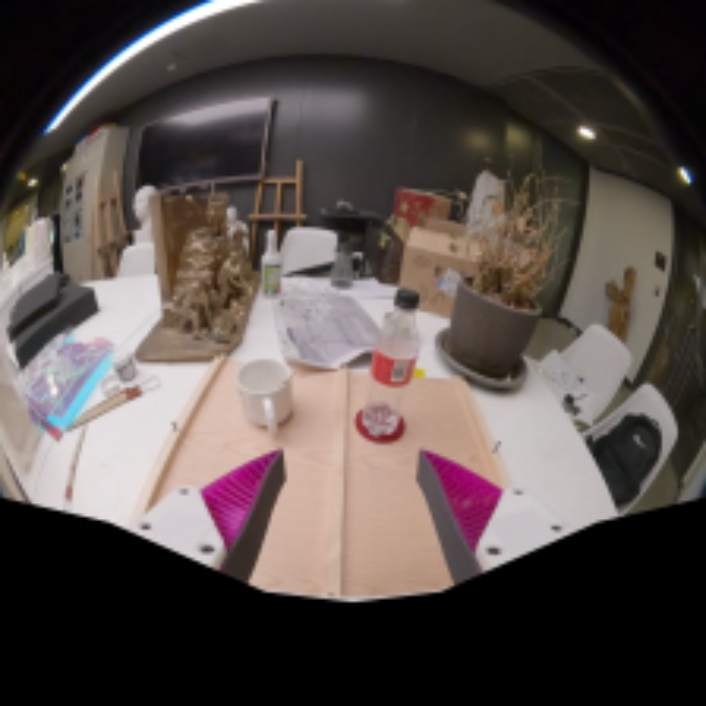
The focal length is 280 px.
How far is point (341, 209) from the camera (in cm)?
187.0
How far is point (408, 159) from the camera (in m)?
1.99
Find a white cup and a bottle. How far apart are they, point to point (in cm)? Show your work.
White cup: pixel (266, 379), depth: about 47.1 cm
Bottle: pixel (398, 345), depth: about 36.1 cm
Difference across the image: about 22.3 cm
Depth difference = 47.1 - 36.1 = 11.0 cm
Distance = sqrt(difference across the image^2 + depth difference^2) = sqrt(22.3^2 + 11.0^2) = 24.9 cm
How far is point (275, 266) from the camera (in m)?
0.82
